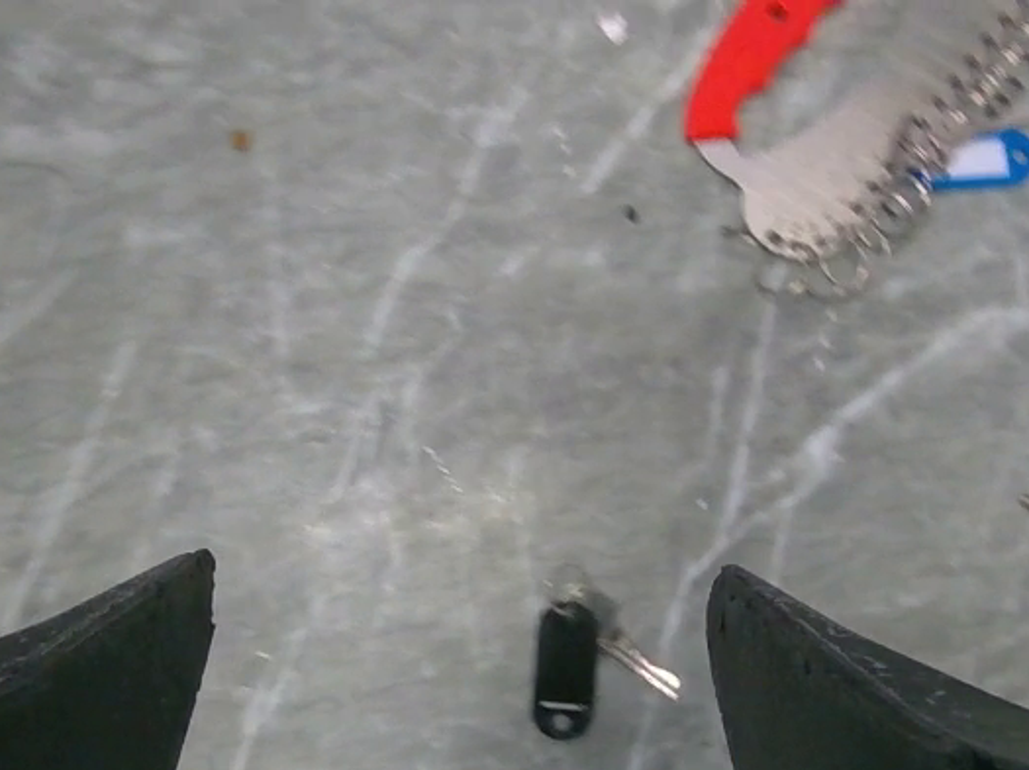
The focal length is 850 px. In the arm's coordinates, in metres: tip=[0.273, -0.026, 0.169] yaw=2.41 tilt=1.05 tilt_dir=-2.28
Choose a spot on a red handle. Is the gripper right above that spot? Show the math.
Red handle: at (747, 73)
Where the gripper would land: (501, 594)
Error right in the image ≈ 0.093 m
Error up in the image ≈ 0.195 m
Image right, in the arm's axes = (cos(yaw), sin(yaw)) = (cos(2.41), sin(2.41)) = (-0.744, 0.668)
Image up, in the arm's axes = (-sin(yaw), cos(yaw)) = (-0.668, -0.744)
Move = error right × image right + error up × image up = 0.093 × (-0.744, 0.668) + 0.195 × (-0.668, -0.744) = (-0.199, -0.083) m
Target = tip + move = (0.273, -0.026) + (-0.199, -0.083) = (0.074, -0.109) m
Distance to move = √((-0.199)² + (-0.083)²) = 0.216 m
Lined up (within 0.02 m)? 0.216 ≥ 0.02, so no
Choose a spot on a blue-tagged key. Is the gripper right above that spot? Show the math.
Blue-tagged key: at (994, 161)
Where the gripper would land: (501, 594)
Error right in the image ≈ 0.183 m
Error up in the image ≈ 0.160 m
Image right, in the arm's axes = (cos(yaw), sin(yaw)) = (cos(2.41), sin(2.41)) = (-0.744, 0.668)
Image up, in the arm's axes = (-sin(yaw), cos(yaw)) = (-0.668, -0.744)
Move = error right × image right + error up × image up = 0.183 × (-0.744, 0.668) + 0.160 × (-0.668, -0.744) = (-0.243, 0.003) m
Target = tip + move = (0.273, -0.026) + (-0.243, 0.003) = (0.030, -0.023) m
Distance to move = √((-0.243)² + 0.003²) = 0.243 m
Lined up (within 0.02 m)? 0.243 ≥ 0.02, so no
